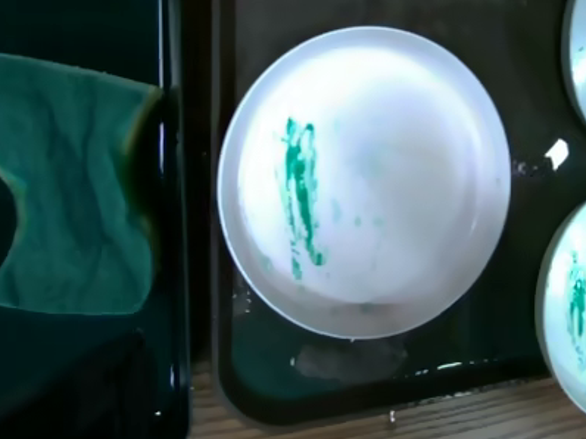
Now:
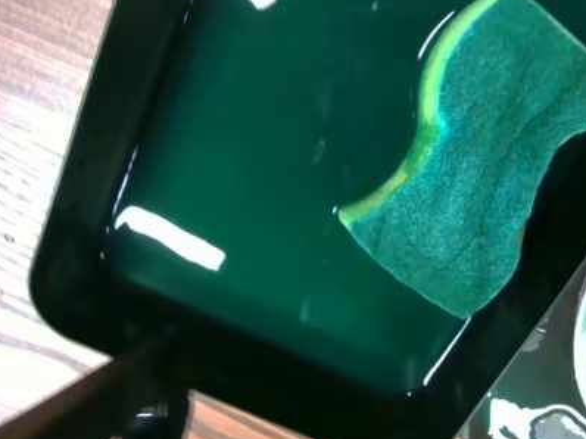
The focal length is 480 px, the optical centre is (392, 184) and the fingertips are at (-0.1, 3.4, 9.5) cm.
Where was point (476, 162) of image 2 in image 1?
[50, 192]
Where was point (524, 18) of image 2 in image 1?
[15, 71]
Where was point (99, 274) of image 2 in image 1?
out of view
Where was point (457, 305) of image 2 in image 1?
[122, 305]
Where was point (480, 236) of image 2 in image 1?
[107, 242]
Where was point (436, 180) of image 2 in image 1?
[36, 221]
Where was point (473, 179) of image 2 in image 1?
[58, 206]
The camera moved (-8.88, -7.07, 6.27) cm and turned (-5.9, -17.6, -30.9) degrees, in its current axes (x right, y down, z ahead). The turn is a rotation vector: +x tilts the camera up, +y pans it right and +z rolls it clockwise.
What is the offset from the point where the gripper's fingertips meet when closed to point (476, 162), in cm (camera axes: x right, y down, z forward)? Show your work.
Same point in image 1: (50, 192)
Lens distortion: small
Without the rotation = (50, 192) rotated by (5.9, 17.6, 30.9) degrees = (277, 27)
Parallax in x = 277 − 476 = -199 px
Pixels from centre = 277 − 392 = -115 px
Depth = (focal length × move right − pixels from centre × move ahead) / parallax = (480 × (-8.88) − (-115) × 6.27) / (-199) = (-4262.4 − (-721.05)) / (-199) = -3541.35 / (-199) = 17.8 cm
Right of the camera = (x − centre x) × depth / focal length = (476 − 392) × 17.8 / 480 = 3.1 cm
Down from the camera = (y − centre y) × depth / focal length = (162 − 184) × 17.8 / 480 = -0.8 cm
From the fingertips = (right, down, depth) − fingertips = (3.1, -0.8, 17.8) − (-0.1, 3.4, 9.5) = (3.2, -4.2, 8.3) cm
Between the fingers? no
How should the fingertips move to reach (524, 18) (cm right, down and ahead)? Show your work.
Same point in image 1: (15, 71)
Lens distortion: small
Without the rotation = (15, 71) rotated by (5.9, 17.6, 30.9) degrees = (301, -86)
Parallax in x = 301 − 524 = -223 px
Pixels from centre = 301 − 392 = -91 px
Depth = (focal length × move right − pixels from centre × move ahead) / parallax = (480 × (-8.88) − (-91) × 6.27) / (-223) = (-4262.4 − (-570.57)) / (-223) = -3691.83 / (-223) = 16.6 cm
Right of the camera = (x − centre x) × depth / focal length = (524 − 392) × 16.6 / 480 = 4.6 cm
Down from the camera = (y − centre y) × depth / focal length = (18 − 184) × 16.6 / 480 = -5.7 cm
From the fingertips = (right, down, depth) − fingertips = (4.6, -5.7, 16.6) − (-0.1, 3.4, 9.5) = (4.7, -9.1, 7.1) cm
Between the fingers? no
